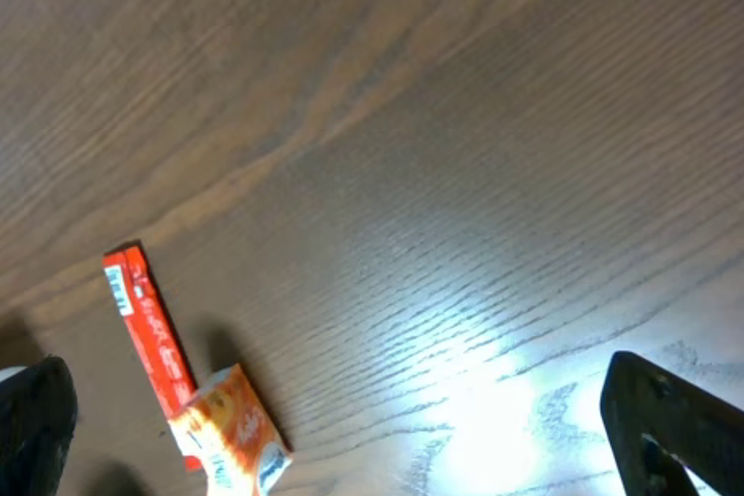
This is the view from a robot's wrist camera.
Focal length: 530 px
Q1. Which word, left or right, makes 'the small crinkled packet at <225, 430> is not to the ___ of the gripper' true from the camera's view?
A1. Right

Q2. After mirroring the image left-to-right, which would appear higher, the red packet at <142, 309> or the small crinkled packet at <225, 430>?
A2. The red packet

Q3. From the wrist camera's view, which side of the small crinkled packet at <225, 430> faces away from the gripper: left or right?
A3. Left

